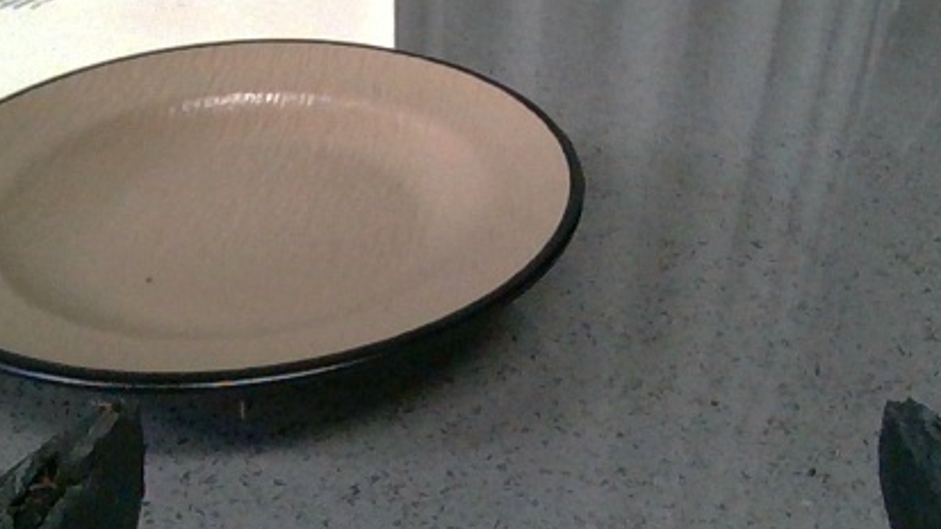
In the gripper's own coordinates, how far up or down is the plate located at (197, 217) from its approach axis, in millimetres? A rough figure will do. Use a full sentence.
The up/down move of the end effector in its own frame that lines it up with the plate located at (197, 217) is 95 mm down.
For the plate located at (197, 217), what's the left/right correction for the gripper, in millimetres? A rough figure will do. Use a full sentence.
Relative to the jaws, the side-to-side position of the plate located at (197, 217) is 89 mm left.
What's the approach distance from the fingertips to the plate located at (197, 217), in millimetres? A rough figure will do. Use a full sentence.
The remaining forward travel before the fingers are even with the plate located at (197, 217) is 212 mm.
